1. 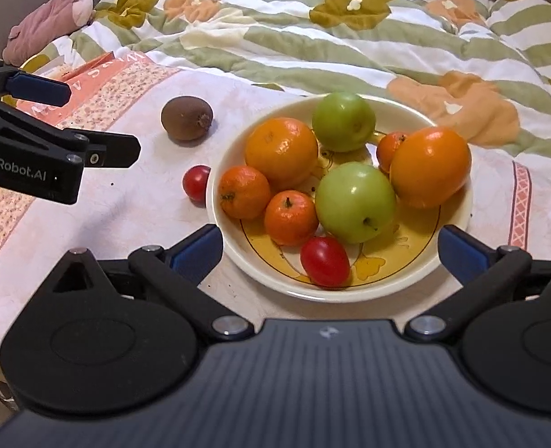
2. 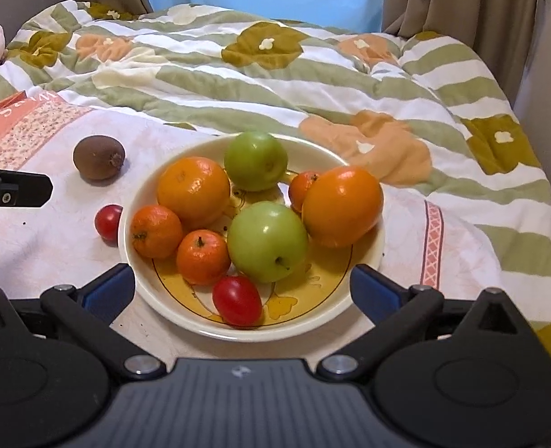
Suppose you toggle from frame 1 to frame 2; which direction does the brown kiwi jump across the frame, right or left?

left

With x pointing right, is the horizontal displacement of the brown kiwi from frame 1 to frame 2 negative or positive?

negative

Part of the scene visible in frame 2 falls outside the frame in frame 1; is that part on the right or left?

right

